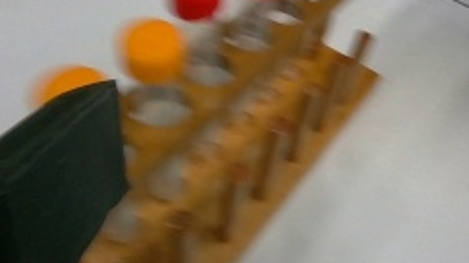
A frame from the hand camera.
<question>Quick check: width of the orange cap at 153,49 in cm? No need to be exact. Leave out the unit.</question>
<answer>2</answer>
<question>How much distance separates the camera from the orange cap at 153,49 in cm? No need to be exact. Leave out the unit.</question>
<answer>14</answer>
